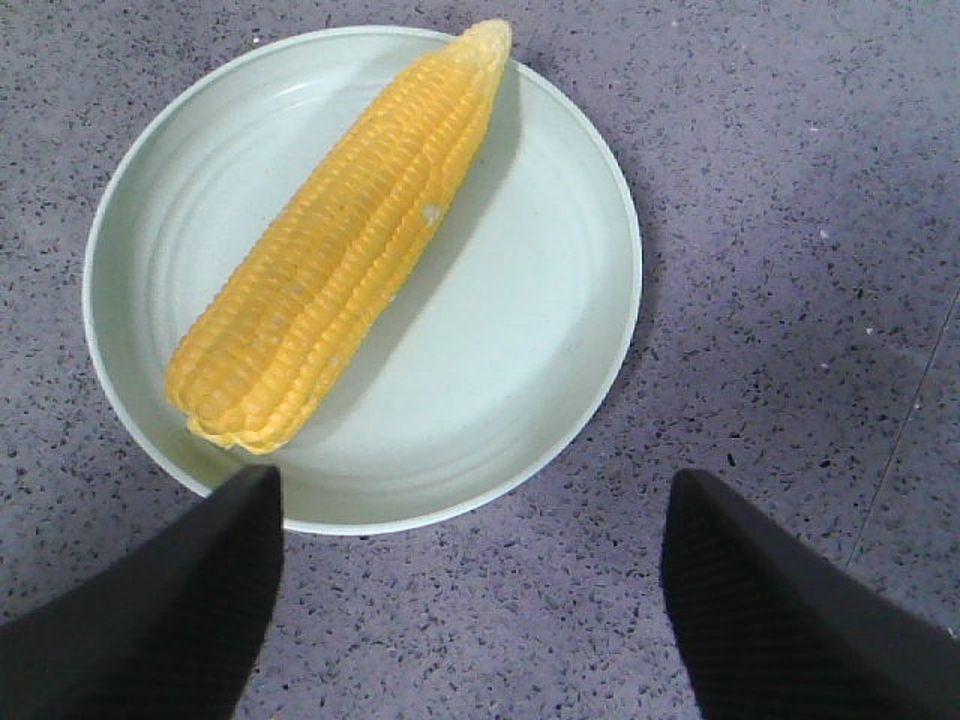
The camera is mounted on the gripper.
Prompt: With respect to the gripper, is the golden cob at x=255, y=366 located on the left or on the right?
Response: left

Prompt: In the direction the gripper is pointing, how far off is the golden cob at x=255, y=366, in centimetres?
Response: 10.6cm

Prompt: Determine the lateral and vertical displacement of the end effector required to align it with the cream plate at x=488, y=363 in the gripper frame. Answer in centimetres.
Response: 0.5cm to the right; 3.7cm down

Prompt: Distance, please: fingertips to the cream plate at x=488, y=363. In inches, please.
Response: 6.0in

